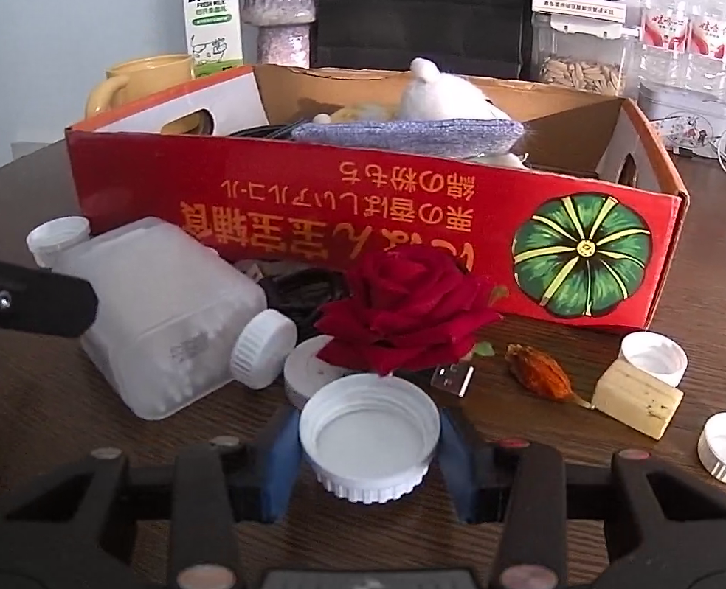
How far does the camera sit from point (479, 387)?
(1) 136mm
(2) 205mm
(2)

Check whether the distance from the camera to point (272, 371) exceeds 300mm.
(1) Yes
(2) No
(2)

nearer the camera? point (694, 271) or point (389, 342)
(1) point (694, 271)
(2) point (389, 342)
(2)

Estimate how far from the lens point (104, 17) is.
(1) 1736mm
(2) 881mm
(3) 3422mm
(2)

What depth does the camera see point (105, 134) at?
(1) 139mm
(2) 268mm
(2)

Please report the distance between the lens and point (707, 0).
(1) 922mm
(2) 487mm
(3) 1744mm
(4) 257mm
(2)

